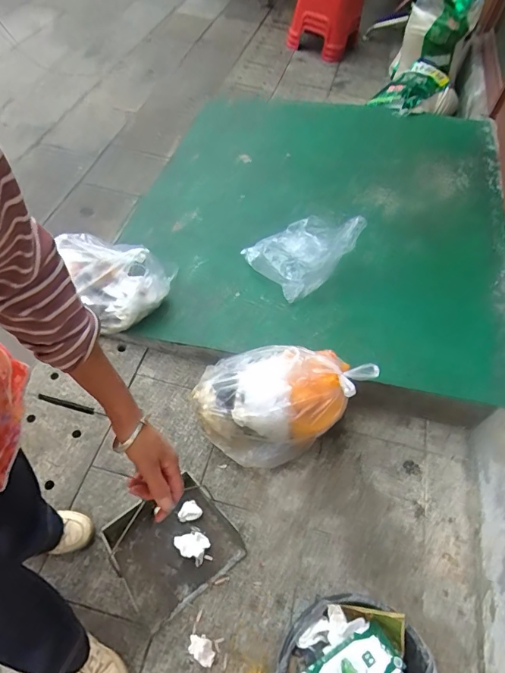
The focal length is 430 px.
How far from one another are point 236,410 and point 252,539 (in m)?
0.314

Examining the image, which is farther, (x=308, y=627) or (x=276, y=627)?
(x=276, y=627)

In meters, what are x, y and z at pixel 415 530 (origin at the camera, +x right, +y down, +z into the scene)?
(0.409, 0.487, 1.080)

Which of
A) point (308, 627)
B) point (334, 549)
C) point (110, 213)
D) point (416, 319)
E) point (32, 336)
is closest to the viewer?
point (32, 336)

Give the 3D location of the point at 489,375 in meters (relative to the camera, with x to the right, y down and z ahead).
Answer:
(0.631, 0.104, 1.148)

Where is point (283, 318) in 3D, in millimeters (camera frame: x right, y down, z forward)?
(92, -53, 1290)

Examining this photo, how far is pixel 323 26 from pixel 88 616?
2655mm

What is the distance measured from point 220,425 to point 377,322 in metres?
0.542

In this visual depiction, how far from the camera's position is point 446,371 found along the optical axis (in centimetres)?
116.9

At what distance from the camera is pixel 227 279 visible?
139.1 centimetres

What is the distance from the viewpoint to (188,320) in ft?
4.749

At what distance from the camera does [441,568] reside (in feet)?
3.396

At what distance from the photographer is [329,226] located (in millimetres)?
1379

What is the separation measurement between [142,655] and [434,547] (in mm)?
713

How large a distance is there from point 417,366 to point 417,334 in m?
0.105

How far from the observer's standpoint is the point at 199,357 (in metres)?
1.274

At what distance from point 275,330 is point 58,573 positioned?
81.6 cm

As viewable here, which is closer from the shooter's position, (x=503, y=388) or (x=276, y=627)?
(x=276, y=627)

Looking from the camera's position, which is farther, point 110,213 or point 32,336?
point 110,213

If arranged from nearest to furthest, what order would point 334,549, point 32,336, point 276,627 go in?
point 32,336 → point 276,627 → point 334,549

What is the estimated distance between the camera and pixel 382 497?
1.122 meters

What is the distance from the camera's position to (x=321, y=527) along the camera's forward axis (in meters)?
1.082

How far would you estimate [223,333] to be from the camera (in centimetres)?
137.4
